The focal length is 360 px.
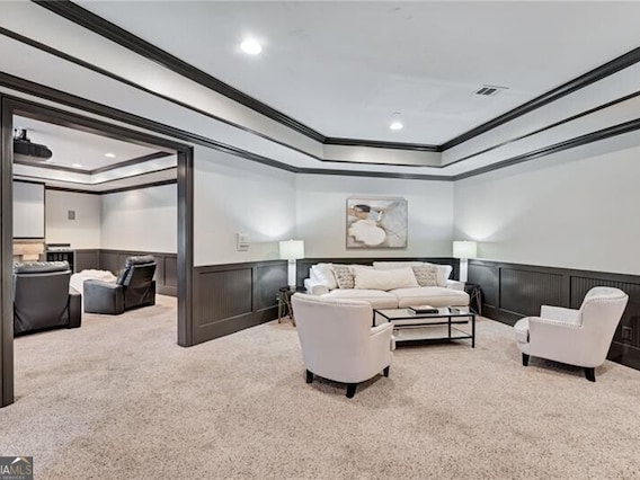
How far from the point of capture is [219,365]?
3.76 meters

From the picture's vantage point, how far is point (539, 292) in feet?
16.3

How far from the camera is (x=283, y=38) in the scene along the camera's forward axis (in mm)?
2702

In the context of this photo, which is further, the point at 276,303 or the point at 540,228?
the point at 276,303

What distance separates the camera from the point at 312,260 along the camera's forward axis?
20.9 feet

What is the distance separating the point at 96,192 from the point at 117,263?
6.75 feet

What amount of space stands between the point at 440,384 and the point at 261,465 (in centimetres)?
184

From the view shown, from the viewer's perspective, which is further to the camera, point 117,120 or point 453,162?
point 453,162

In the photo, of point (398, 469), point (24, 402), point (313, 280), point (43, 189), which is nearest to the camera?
point (398, 469)

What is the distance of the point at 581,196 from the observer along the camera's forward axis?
438cm

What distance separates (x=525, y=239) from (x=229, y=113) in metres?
4.47

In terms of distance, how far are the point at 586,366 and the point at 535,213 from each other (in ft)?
7.88

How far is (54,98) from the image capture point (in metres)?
3.04

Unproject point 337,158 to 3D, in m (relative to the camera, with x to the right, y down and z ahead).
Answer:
(0.28, -1.30, 5.65)

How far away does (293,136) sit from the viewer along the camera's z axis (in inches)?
191

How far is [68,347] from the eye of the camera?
4338 mm

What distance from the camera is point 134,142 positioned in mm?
4055

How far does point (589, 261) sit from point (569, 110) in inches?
74.7

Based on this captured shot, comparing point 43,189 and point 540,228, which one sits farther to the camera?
point 43,189

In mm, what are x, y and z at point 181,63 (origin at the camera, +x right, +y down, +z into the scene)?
(-1209, -1545, 3125)

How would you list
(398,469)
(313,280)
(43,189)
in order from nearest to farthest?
(398,469) < (313,280) < (43,189)

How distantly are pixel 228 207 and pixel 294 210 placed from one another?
154 centimetres

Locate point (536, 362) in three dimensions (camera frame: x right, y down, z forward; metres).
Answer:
(2.36, 1.33, 3.84)
